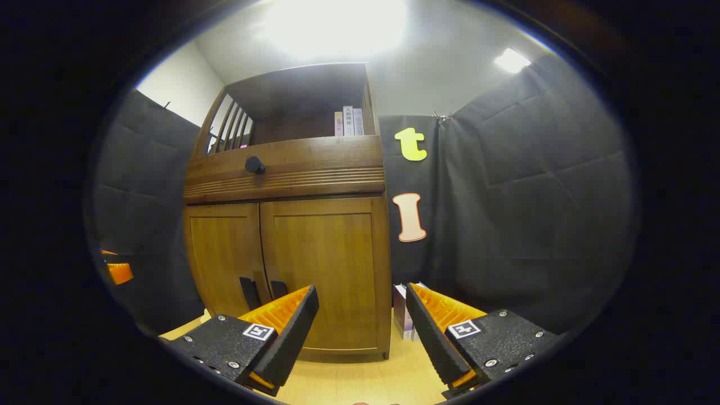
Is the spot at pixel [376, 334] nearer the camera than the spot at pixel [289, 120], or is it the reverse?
The spot at pixel [376, 334]
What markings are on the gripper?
Each side of the gripper has a square black and white marker on it.
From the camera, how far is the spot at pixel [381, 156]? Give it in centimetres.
35.5 cm
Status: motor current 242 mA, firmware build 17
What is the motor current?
The motor current is 242 mA.
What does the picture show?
A fisheye view of a wooden cabinet in a room draped with black sheeting, with gripper jaws in the foreground.
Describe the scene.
A wooden cabinet with two closed doors, a drawer and an open upper shelf stands on a light floor, with a few books on the shelf. Black sheeting covers the walls around it, and two cut-out letters hang to its right. Two black and orange gripper jaws reach in from the bottom of the view.
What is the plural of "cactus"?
Cacti or cactuses
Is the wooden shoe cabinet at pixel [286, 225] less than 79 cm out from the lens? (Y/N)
Y
